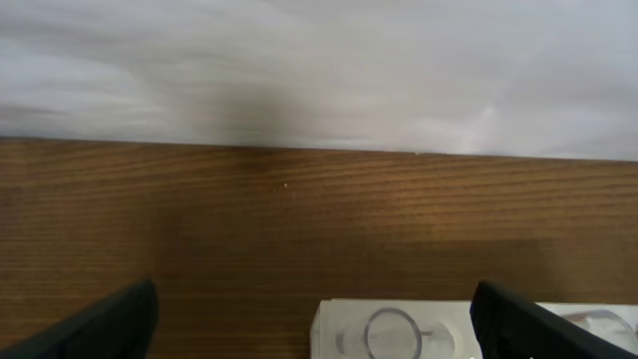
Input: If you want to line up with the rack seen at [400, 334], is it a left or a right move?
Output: Looks like right.
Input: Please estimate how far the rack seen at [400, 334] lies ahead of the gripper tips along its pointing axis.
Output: Approx. 18 mm.
